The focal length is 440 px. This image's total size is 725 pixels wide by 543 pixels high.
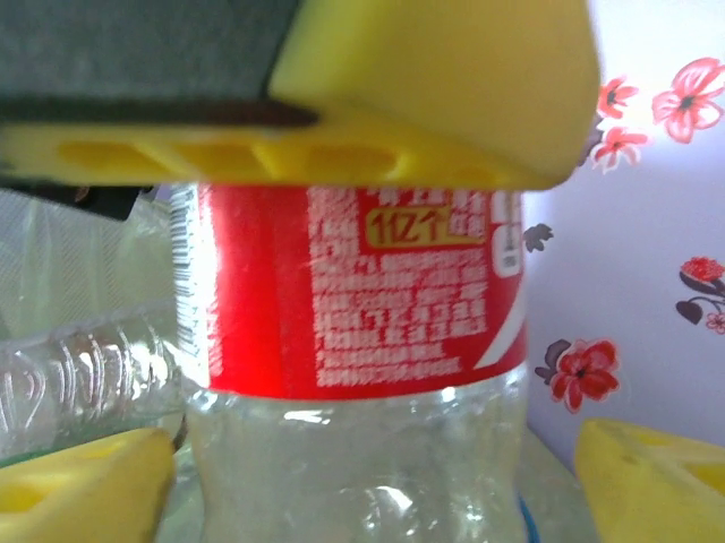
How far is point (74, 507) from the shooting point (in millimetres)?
65

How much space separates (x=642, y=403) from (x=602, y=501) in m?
0.494

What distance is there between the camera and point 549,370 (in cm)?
57.3

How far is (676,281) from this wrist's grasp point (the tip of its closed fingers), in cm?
46.5

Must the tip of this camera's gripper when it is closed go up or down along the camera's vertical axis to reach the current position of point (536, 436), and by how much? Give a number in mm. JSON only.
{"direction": "down", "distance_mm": 186}

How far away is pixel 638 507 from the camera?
74mm

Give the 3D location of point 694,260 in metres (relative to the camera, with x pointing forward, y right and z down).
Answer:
(0.422, 0.319, -0.011)

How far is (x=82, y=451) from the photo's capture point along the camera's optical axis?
8.0cm

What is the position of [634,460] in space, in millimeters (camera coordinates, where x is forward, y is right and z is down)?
(74, 46, 32)

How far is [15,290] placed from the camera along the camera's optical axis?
31.1 centimetres

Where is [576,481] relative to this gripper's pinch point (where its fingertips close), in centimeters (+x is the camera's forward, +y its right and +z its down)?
(46.0, 26.4, 22.8)

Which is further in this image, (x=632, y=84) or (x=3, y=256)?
(x=632, y=84)

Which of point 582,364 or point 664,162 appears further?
point 582,364

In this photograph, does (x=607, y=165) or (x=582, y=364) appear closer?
(x=607, y=165)

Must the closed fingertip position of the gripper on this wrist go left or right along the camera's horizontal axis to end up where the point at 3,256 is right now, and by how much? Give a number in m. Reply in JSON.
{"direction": "left", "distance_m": 0.250}

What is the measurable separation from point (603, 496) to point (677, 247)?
439 mm

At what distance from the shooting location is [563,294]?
1.758ft

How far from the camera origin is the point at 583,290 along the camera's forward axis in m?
0.514

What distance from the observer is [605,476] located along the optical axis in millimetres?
83

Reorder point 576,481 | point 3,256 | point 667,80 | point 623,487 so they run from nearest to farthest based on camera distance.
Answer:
point 623,487, point 3,256, point 667,80, point 576,481

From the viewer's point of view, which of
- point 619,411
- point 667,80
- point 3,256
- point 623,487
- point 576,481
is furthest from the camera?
point 576,481

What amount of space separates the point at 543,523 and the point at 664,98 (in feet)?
1.534

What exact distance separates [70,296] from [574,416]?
0.567 metres

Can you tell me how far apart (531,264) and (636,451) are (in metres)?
0.514

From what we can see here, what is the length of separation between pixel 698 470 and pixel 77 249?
1.204 ft

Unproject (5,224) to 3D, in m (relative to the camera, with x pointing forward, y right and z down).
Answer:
(0.295, -0.244, -0.032)

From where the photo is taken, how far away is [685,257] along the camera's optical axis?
1.402ft
